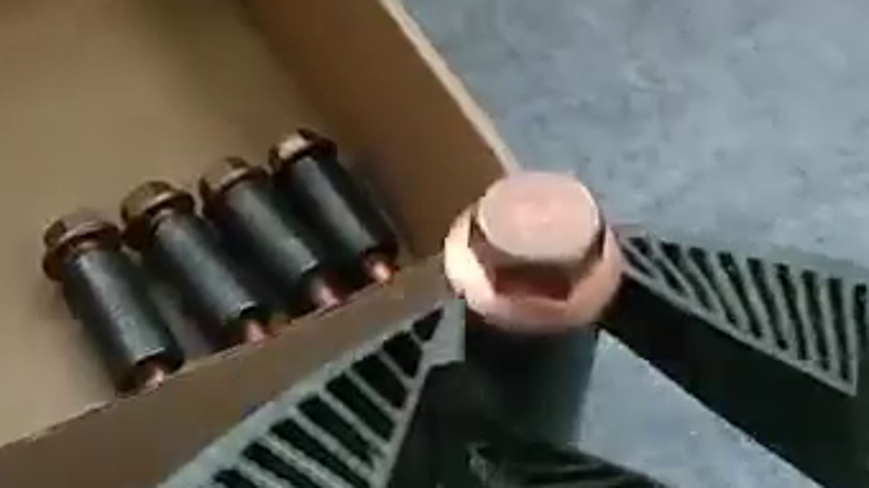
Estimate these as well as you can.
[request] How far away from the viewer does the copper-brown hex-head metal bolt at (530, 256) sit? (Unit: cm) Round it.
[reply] 12 centimetres.
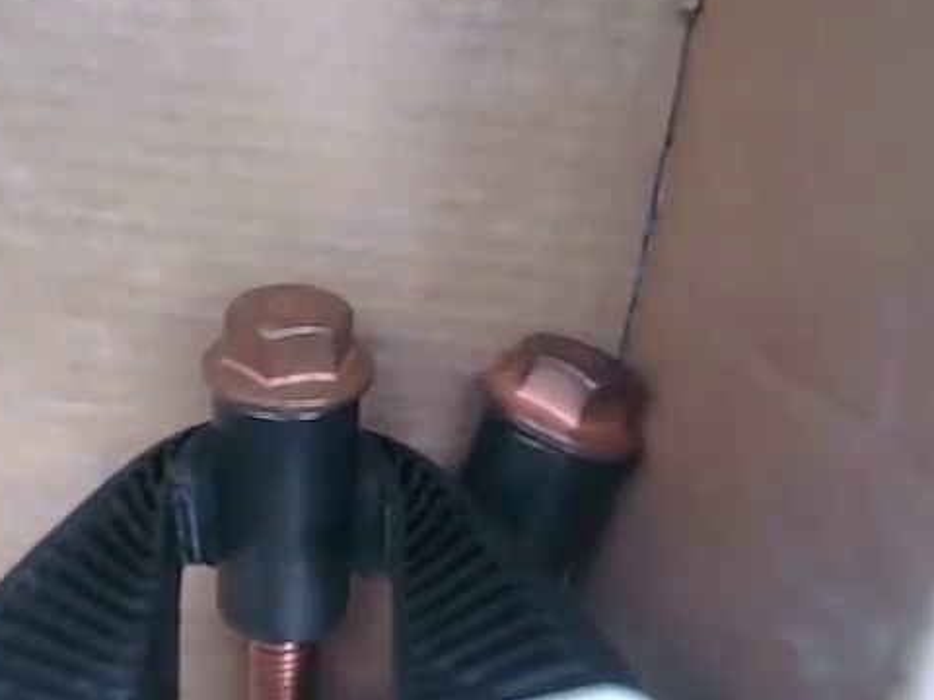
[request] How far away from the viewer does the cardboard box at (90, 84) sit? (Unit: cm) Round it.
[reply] 12 centimetres.
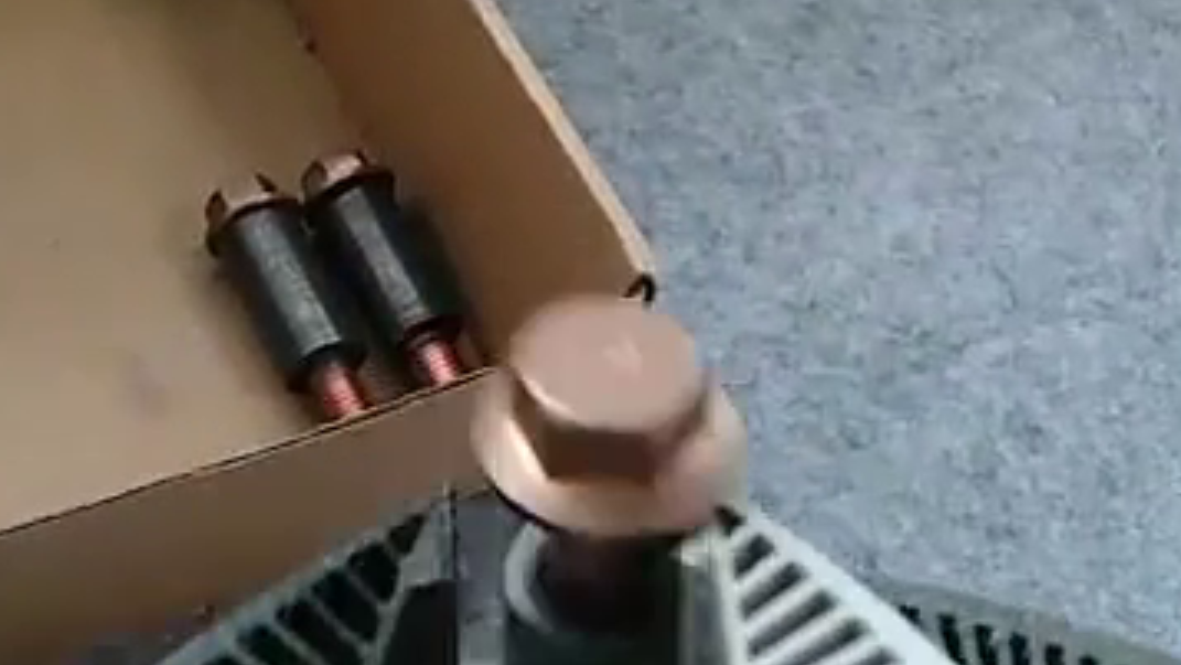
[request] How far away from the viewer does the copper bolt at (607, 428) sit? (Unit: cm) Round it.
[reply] 11 centimetres.
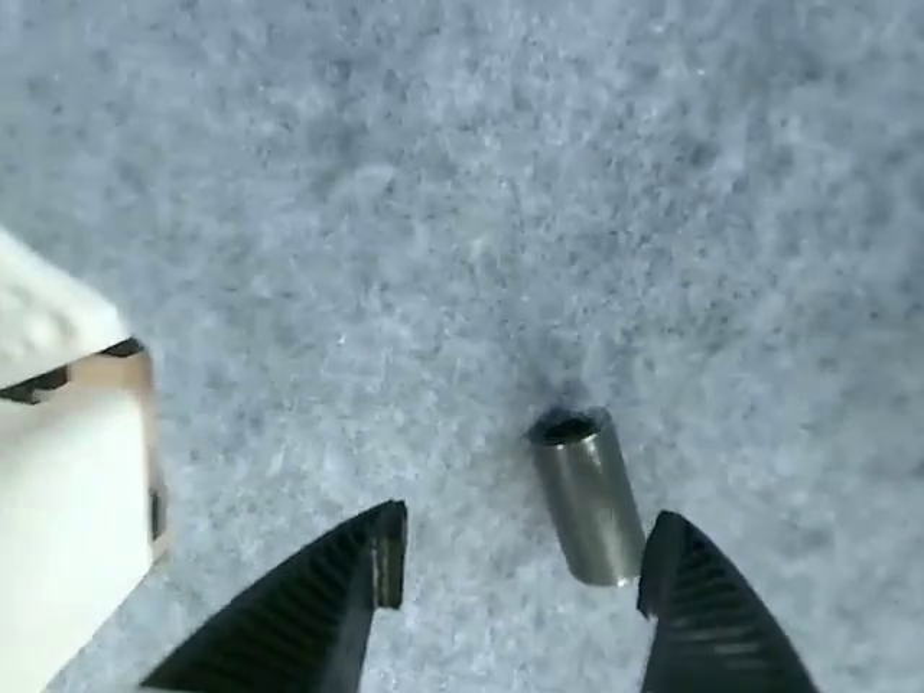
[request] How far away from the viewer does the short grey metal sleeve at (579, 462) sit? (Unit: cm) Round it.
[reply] 15 centimetres.
